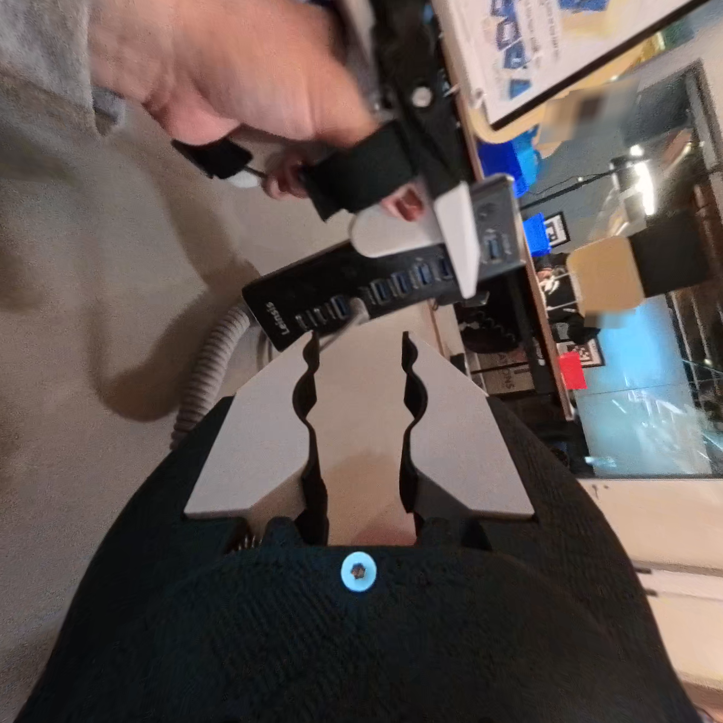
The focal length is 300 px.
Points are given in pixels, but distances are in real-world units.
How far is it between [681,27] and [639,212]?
295.7 centimetres

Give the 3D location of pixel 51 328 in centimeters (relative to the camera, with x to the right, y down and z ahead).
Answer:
(-13.7, -1.5, 13.4)

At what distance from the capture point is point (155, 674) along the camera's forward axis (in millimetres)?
40

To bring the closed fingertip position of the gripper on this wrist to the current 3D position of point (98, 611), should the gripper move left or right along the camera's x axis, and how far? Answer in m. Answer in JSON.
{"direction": "left", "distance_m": 0.042}

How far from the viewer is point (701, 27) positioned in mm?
2560

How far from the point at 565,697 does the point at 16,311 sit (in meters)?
0.201

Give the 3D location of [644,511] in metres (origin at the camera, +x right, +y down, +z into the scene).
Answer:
(3.008, 1.597, 3.220)

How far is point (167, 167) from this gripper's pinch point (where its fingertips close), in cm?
17.4

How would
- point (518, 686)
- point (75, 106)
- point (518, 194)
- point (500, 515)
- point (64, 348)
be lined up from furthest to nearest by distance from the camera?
1. point (518, 194)
2. point (64, 348)
3. point (75, 106)
4. point (500, 515)
5. point (518, 686)

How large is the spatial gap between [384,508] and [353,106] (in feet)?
1.046

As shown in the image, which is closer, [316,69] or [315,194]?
[316,69]

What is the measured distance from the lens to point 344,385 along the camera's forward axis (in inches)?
11.88

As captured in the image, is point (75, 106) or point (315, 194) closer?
point (75, 106)

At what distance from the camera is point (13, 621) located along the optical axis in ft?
0.357

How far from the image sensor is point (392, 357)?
40.0 centimetres

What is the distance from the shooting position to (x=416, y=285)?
0.183m

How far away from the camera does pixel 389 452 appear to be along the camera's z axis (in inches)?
13.65

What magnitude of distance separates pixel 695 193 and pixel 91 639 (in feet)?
14.822

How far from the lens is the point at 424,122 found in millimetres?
114

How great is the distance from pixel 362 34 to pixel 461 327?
2.649m

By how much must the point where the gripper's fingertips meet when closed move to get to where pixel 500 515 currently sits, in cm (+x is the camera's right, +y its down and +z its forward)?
(2.9, 4.5, -9.1)

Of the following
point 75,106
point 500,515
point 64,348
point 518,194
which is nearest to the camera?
point 500,515

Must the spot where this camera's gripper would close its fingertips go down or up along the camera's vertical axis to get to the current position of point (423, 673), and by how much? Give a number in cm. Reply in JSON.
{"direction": "down", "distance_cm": 5.5}

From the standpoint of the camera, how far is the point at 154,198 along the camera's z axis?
18.6 centimetres

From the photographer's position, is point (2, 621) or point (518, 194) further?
point (518, 194)

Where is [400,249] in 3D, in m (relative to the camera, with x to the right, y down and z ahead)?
(0.021, -0.059, 0.162)

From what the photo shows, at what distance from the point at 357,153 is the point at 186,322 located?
136 mm
